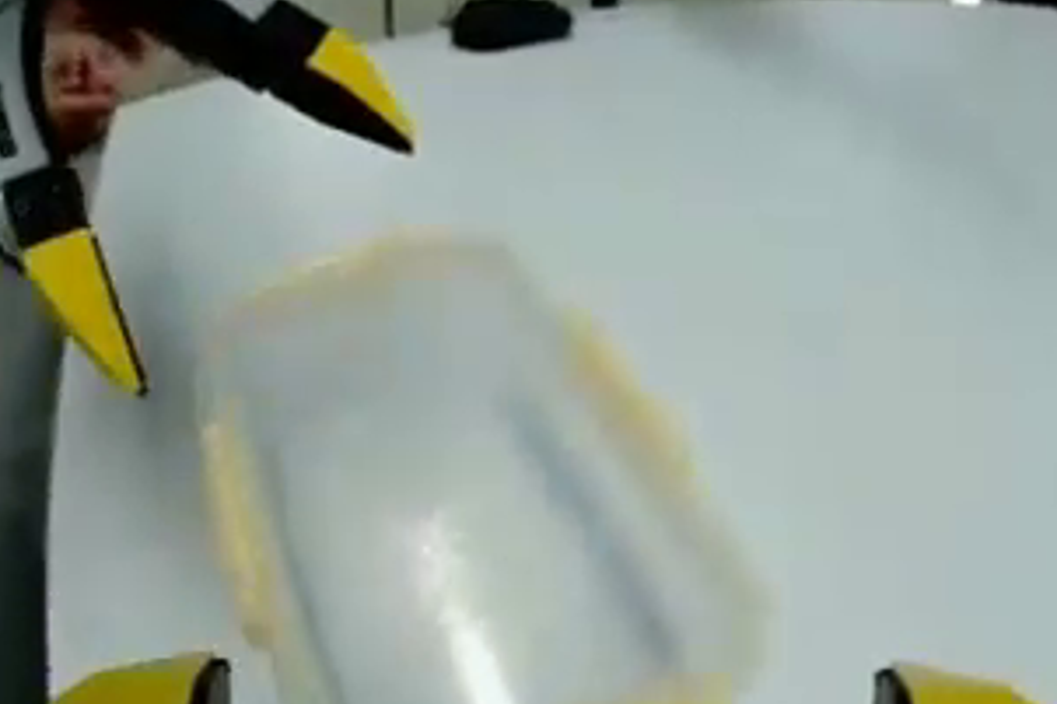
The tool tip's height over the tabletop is 0.087 m.
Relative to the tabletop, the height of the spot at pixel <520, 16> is 0.018 m.
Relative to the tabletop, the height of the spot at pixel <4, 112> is 0.151 m.
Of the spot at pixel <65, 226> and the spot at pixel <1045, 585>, the spot at pixel <65, 226> is higher.
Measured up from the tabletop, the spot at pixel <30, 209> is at 0.128 m.
